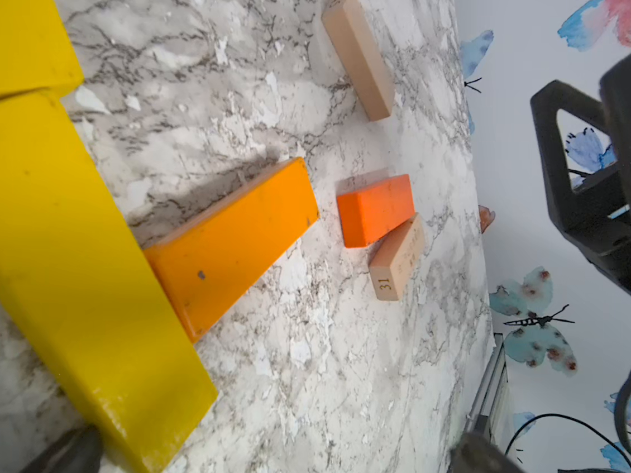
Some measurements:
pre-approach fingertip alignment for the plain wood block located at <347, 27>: Right: 2 in / up: 4 in
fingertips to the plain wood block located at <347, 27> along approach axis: 7 in
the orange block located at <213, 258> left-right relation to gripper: Left
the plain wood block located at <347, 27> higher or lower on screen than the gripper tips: Higher
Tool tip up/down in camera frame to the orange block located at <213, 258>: Up
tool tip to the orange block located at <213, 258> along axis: 2 in
